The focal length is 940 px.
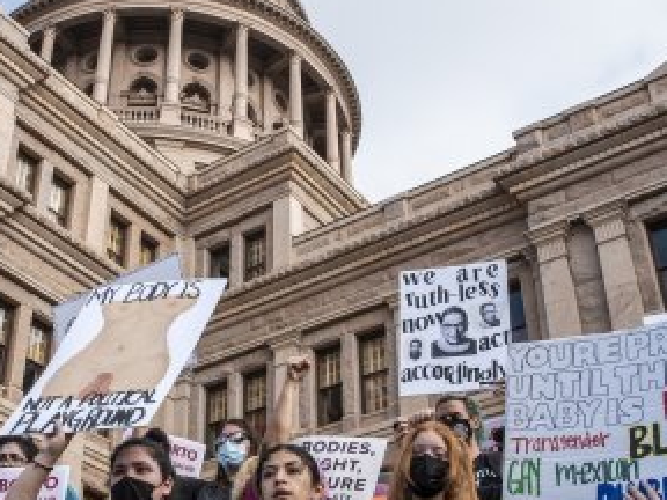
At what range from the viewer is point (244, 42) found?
3921 cm

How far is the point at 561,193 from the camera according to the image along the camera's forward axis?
65.6 ft

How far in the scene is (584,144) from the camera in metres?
19.8

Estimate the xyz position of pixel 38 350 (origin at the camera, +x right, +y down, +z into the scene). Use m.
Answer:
(-6.94, 2.36, 21.39)

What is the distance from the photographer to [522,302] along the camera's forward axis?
780 inches

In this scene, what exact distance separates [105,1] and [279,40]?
7.48m

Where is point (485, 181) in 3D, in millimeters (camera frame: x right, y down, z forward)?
(3371, -1531, 21964)

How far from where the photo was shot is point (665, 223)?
19.0 meters

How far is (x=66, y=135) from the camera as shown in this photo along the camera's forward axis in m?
24.4

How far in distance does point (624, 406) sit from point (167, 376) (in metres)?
2.31

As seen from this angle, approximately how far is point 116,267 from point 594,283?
1191cm

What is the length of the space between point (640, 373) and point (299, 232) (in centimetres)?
2072

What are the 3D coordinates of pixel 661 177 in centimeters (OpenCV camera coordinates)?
(621, -138, 1906)

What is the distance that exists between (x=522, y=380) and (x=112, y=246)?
21210mm

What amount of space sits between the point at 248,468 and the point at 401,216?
17.6 m

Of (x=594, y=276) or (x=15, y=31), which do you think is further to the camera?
(x=15, y=31)

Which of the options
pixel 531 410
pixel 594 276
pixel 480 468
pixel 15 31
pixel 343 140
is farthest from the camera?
pixel 343 140

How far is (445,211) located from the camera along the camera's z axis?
21484 millimetres

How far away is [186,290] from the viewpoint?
5.86 metres

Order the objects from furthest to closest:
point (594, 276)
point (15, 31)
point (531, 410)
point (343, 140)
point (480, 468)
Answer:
point (343, 140) → point (15, 31) → point (594, 276) → point (480, 468) → point (531, 410)

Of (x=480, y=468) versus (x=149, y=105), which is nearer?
(x=480, y=468)

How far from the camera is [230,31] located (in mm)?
39999

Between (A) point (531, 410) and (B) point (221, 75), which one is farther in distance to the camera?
(B) point (221, 75)
